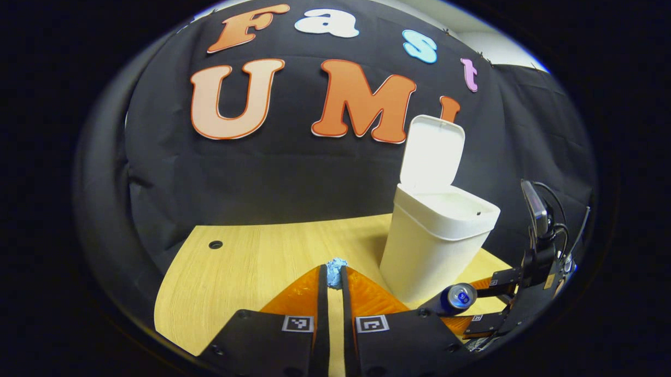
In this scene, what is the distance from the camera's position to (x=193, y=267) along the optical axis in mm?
344

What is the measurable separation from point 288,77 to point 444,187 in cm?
61.0

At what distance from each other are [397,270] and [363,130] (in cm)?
51.1

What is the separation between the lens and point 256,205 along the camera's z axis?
584 mm

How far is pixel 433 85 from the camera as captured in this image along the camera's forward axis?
1.867 feet

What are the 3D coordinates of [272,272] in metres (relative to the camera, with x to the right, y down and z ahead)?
(-0.177, 0.269, 0.421)

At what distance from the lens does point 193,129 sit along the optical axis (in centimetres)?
38.3

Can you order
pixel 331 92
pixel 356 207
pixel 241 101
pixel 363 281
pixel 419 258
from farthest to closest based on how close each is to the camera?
pixel 356 207 > pixel 331 92 > pixel 241 101 > pixel 419 258 > pixel 363 281

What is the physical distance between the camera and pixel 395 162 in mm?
689

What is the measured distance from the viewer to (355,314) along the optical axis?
0.06 metres

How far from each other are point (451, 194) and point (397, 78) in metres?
0.52

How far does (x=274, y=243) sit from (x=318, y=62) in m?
0.71

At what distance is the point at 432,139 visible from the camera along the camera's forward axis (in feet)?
1.29

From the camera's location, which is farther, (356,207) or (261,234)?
(356,207)

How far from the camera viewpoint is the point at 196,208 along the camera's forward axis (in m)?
0.49

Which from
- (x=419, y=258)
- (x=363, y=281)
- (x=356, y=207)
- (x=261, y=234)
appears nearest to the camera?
(x=363, y=281)

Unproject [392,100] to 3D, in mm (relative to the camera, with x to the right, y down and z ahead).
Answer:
(215, -379, 560)

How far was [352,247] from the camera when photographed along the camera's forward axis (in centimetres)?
58.8

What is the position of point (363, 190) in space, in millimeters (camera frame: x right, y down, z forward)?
(112, 9, 696)

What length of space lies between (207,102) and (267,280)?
2.013 ft

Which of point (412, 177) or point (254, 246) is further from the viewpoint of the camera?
point (254, 246)

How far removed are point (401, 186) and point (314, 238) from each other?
37.4cm
